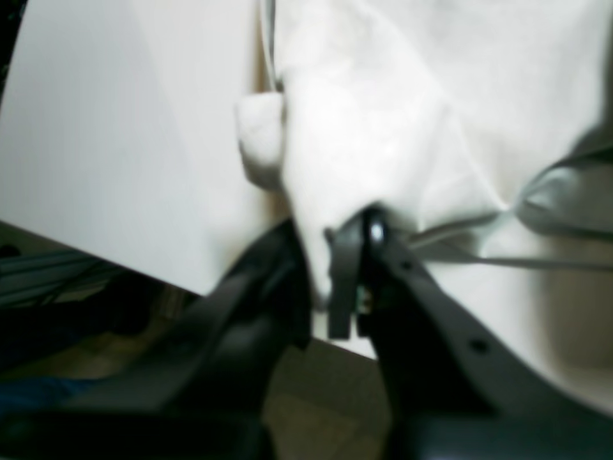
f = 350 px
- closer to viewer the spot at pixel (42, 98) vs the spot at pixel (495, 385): The spot at pixel (495, 385)
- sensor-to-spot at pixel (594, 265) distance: 15.4 cm
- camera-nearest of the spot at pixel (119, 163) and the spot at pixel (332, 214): The spot at pixel (332, 214)
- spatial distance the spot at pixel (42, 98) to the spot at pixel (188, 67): 9.5 cm
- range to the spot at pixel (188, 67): 19.9 cm
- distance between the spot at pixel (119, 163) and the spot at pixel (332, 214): 16.4 cm
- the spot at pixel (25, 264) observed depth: 53.2 cm
